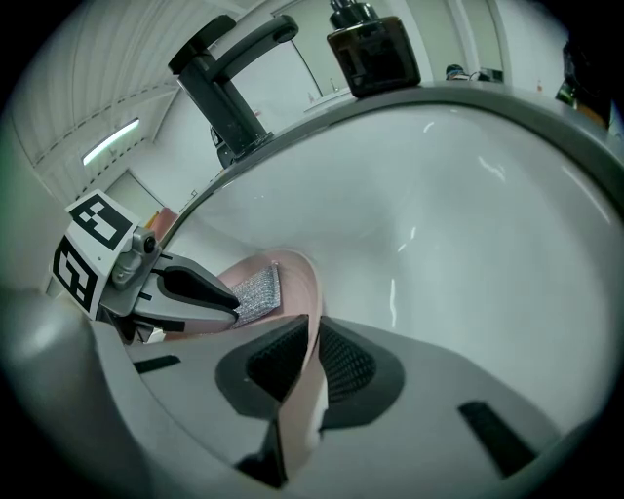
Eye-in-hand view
What's the depth to the spot at pixel (362, 339)? Use mm. No need to be exact. Reply in plain English.

The camera is 70 millimeters from the spot at pixel (362, 339).

How far into the scene is the spot at pixel (304, 217), counting from the camera? Use mm. No need to be exact. Reply in plain English.

Its depth is about 170 millimeters.

Does the spot at pixel (274, 119) fall at a range of less than 3000 millimeters from the camera? Reply YES or NO.

YES

depth from camera for the spot at pixel (199, 188)
Use mm. No need to be exact. Reply in plain English.

About 3262 millimeters from the camera.

Could you figure out which of the spot at pixel (331, 142) and the spot at pixel (203, 236) is farther away? Reply in plain English.

That would be the spot at pixel (203, 236).

distance camera the spot at pixel (326, 195)
Use mm. No need to be exact. Reply in plain English.

Maybe 151 millimeters.

